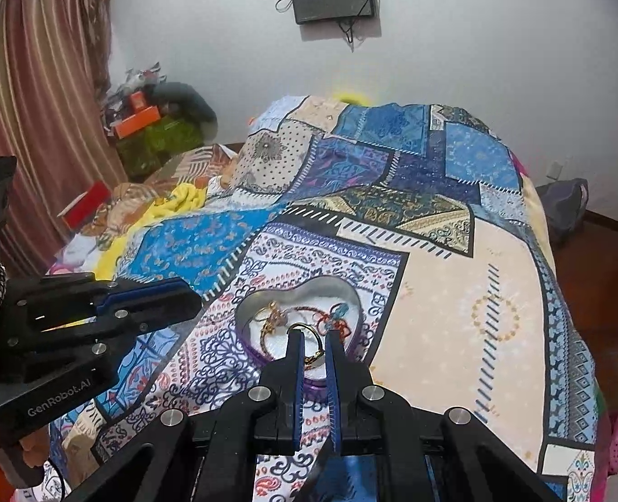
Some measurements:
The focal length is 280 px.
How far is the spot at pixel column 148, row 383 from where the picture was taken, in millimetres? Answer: The depth is 205 millimetres.
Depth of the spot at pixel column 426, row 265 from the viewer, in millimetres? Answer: It's roughly 274 millimetres from the lens.
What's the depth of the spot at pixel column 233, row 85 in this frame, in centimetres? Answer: Roughly 147.6 centimetres.
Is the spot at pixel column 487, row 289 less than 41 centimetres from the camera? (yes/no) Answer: Yes.
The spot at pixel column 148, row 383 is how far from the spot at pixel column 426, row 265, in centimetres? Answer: About 29.8 centimetres, straight-line.
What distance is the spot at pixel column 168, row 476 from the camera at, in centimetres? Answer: I'd estimate 4.2 centimetres.
